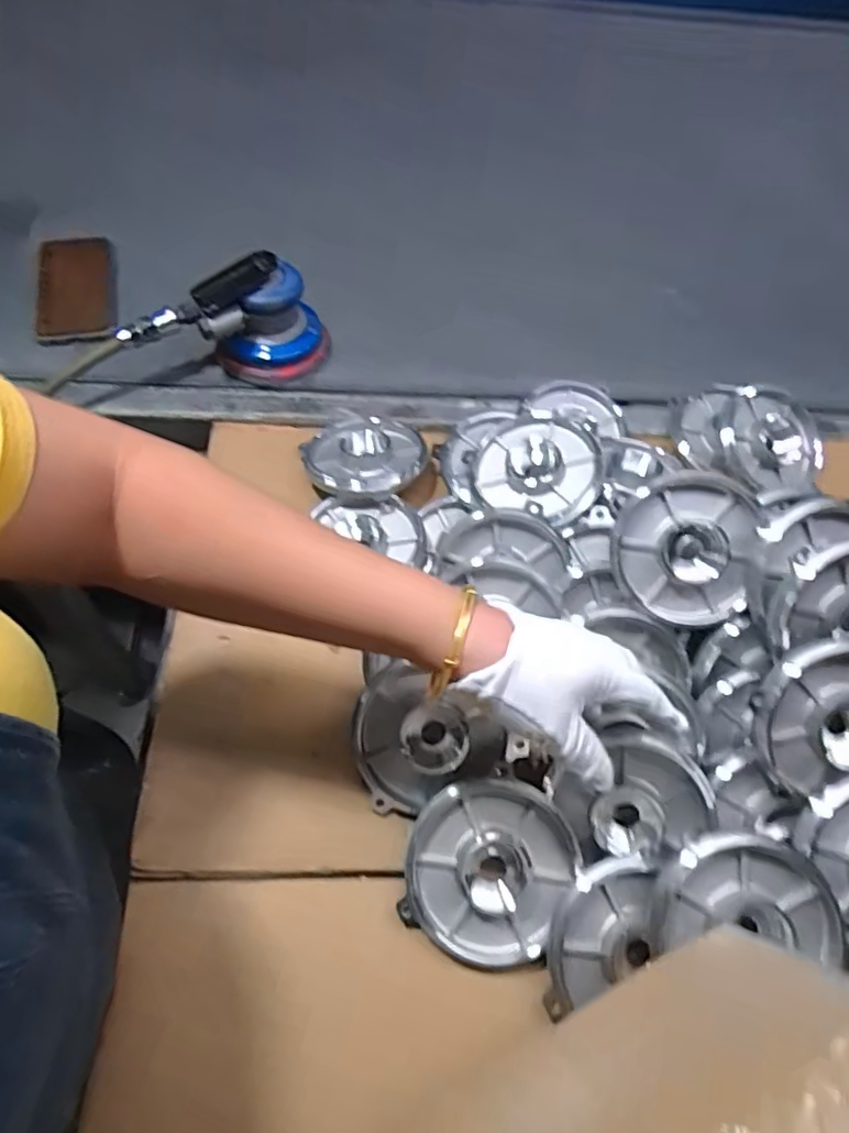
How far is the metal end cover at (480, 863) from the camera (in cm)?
44.3
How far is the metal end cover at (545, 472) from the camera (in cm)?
57.4
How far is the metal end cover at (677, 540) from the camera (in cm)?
50.6
